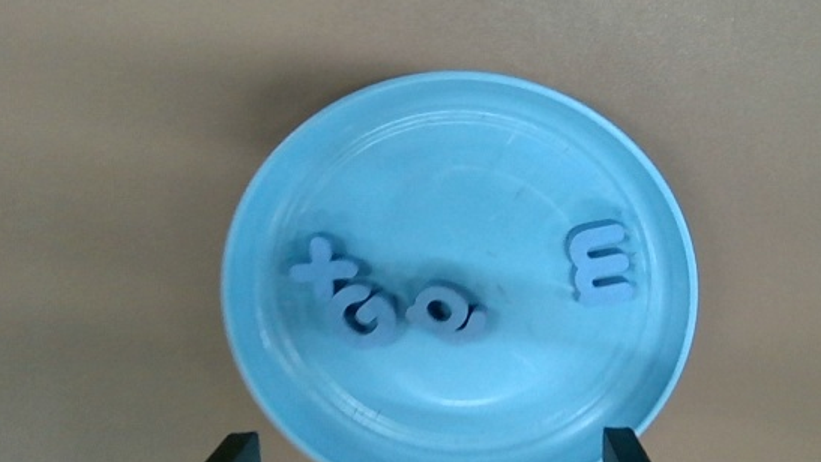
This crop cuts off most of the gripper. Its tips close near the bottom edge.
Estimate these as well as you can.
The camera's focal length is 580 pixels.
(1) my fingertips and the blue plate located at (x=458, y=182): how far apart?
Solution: 11.4 centimetres in a straight line.
